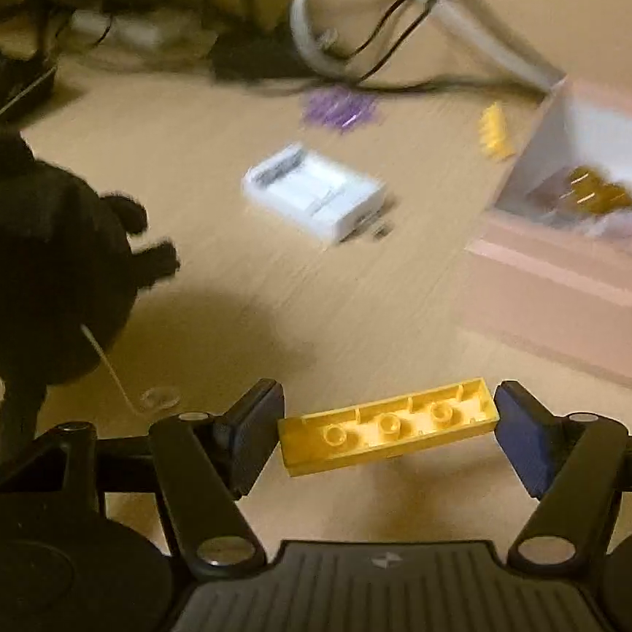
<question>Suppose the black plush toy was accidentally set down in the yellow toy brick @ x=398, y=426's spot. To return it, should it go right or left in this view?</question>
<answer>left</answer>
<question>Suppose something hits the yellow toy brick @ x=398, y=426 on the side opposite the black plush toy. Does the yellow toy brick @ x=398, y=426 move left or right in the image?</question>
<answer>left</answer>
